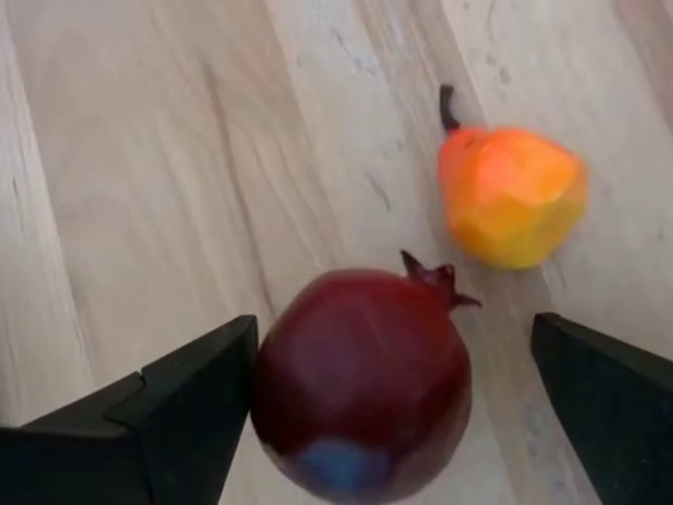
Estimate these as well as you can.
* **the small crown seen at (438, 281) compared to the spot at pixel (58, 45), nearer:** the small crown seen at (438, 281)
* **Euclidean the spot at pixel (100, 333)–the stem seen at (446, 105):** 12.7 centimeters
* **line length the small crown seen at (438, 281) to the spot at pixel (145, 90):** 11.0 centimeters
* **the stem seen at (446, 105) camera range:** 11.9 centimeters
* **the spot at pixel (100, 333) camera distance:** 14.9 centimeters
